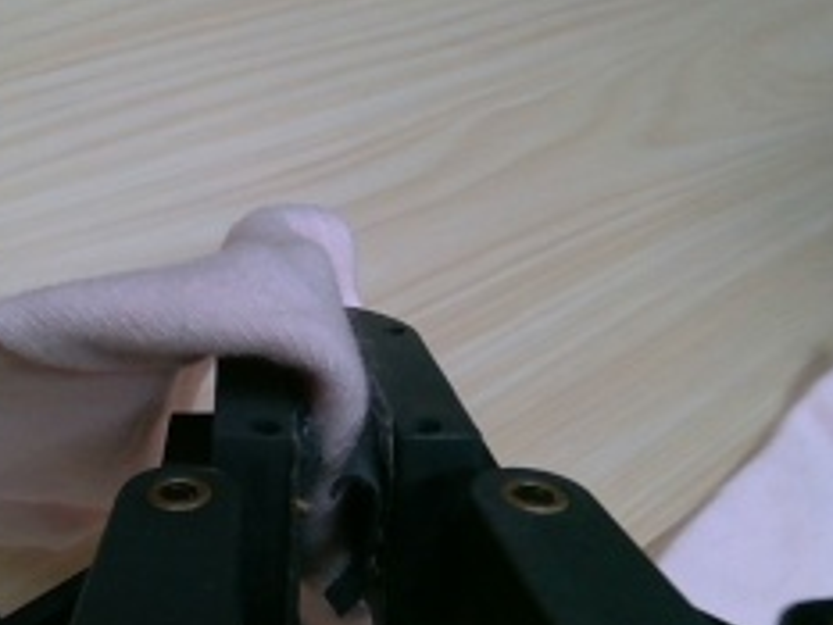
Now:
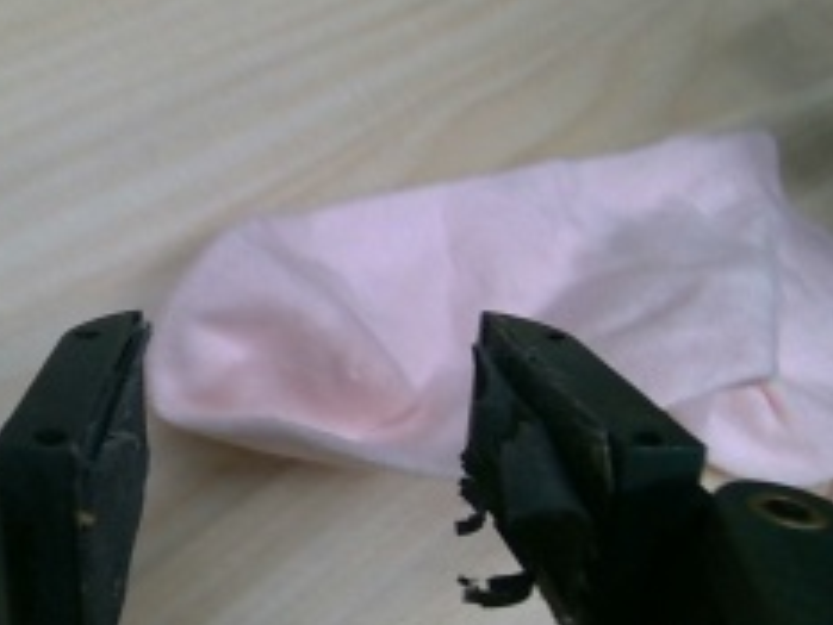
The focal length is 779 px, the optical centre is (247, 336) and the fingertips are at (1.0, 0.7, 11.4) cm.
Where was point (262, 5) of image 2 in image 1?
[331, 29]
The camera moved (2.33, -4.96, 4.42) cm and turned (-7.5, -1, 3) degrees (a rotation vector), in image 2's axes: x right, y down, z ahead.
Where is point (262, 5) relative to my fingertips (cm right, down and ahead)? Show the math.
In image 1: (331, 29)
Lens distortion: small
Corrected for the turn = (331, 29) rotated by (7.5, 1, -3) degrees = (331, -101)
Disparity in y = -101 - 5 = -106 px
Pixels from centre = -101 - 336 = -437 px
Depth = (focal length · move down - pixels from centre · move ahead) / disparity = (779 · (-4.96) - (-437) · 4.42) / (-106) = (-3863.84 - (-1931.54)) / (-106) = -1932.3 / (-106) = 18.2 cm
Right of the camera = (x - centre x) · depth / focal length = (262 - 247) · 18.2 / 779 = 0.4 cm
Down from the camera = (y - centre y) · depth / focal length = (5 - 336) · 18.2 / 779 = -7.7 cm
From the fingertips = (right, down, depth) - fingertips = (0.4, -7.7, 18.2) - (1.0, 0.7, 11.4) = (-0.6, -8.4, 6.8) cm
Between the fingers? no
